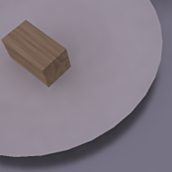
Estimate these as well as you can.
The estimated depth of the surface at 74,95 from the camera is 32.9 centimeters.
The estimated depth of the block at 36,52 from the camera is 31.8 centimeters.
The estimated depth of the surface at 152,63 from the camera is 32.0 centimeters.
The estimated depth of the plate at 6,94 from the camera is 33.7 centimeters.
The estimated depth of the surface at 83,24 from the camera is 36.9 centimeters.
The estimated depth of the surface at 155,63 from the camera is 31.9 centimeters.
